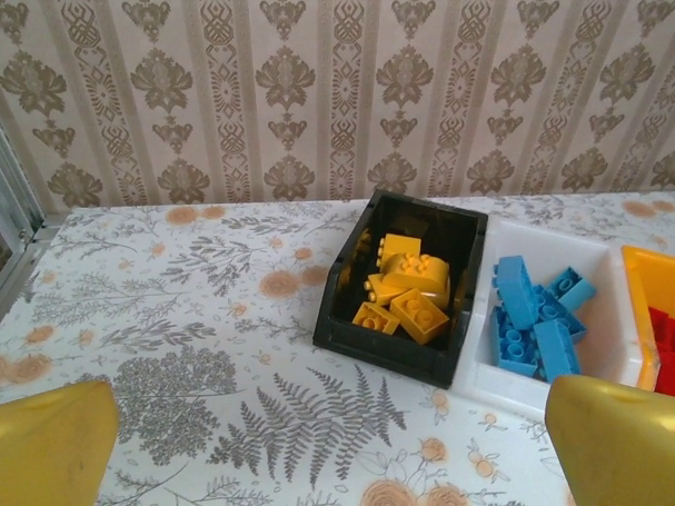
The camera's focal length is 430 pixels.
is the white bin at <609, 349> left of the jaws
Yes or no? no
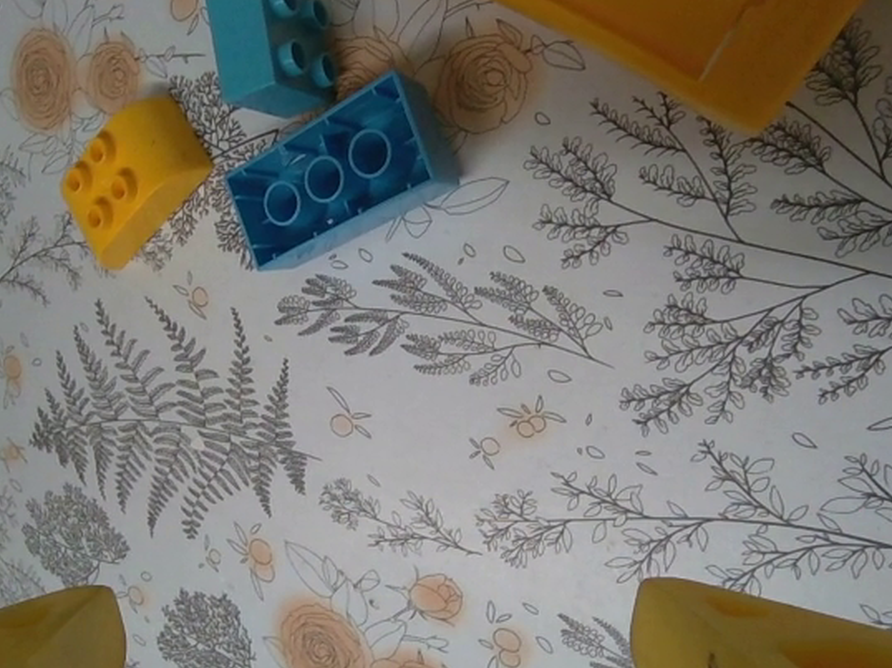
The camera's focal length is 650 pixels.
is the orange-yellow container at <727, 38> left of the jaws
Yes or no? no
